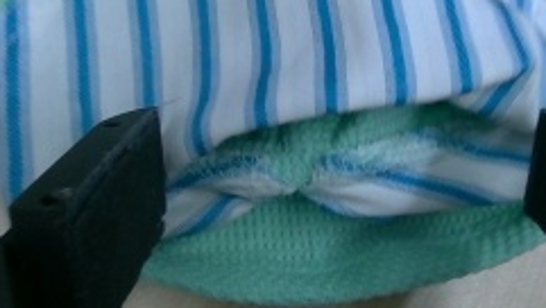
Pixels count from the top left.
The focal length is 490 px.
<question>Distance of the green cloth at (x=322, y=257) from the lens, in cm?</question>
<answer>~10.4 cm.</answer>
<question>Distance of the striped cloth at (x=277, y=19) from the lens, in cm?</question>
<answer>~9.4 cm.</answer>
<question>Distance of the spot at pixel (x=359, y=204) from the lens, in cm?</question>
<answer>~9.7 cm.</answer>
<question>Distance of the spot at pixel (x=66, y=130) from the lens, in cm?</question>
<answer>~9.8 cm.</answer>
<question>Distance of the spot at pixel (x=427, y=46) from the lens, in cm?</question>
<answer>~8.9 cm.</answer>
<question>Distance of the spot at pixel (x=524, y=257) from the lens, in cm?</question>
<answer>~12.8 cm.</answer>
